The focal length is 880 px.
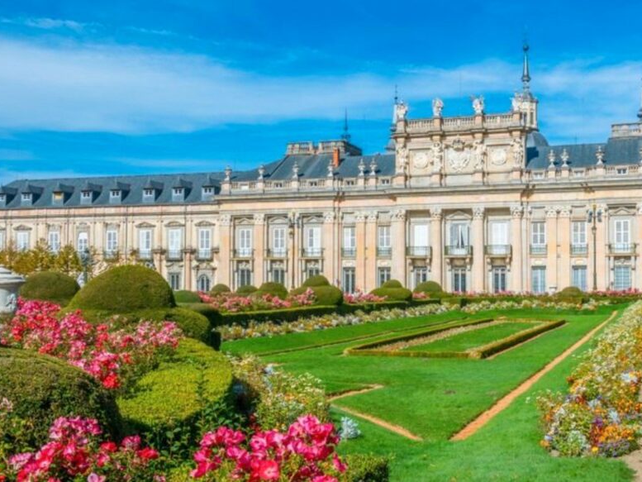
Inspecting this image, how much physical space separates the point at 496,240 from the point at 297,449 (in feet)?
161

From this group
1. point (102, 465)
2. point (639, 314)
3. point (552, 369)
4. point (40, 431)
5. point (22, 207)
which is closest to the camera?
point (102, 465)

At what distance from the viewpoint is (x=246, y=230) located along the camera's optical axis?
58890 mm

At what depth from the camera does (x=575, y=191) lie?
166ft

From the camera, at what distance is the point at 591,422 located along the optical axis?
33.7ft

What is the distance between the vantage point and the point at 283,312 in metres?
29.9

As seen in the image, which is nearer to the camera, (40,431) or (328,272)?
(40,431)

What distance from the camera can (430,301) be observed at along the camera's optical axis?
45175mm

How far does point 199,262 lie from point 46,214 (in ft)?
41.6

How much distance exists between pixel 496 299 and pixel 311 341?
73.5 feet

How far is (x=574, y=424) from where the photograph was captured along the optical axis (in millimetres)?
10355

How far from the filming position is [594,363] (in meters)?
14.3

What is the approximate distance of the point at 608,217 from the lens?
163 feet

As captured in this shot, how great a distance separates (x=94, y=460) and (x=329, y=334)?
22575 millimetres

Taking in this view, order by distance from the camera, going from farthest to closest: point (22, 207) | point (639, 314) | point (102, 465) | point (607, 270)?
point (22, 207) > point (607, 270) > point (639, 314) > point (102, 465)

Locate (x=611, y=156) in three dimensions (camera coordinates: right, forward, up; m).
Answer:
(17.15, 51.25, 4.99)

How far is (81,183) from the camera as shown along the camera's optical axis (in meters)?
66.9

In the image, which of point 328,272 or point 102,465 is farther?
point 328,272

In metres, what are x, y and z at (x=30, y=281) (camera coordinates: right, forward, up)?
(-8.21, 25.59, -1.15)

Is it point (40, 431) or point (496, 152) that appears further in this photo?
point (496, 152)

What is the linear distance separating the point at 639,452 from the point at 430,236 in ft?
146

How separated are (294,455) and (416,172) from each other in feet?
165

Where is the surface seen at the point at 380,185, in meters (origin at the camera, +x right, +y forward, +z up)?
(3.76, 55.56, 3.50)
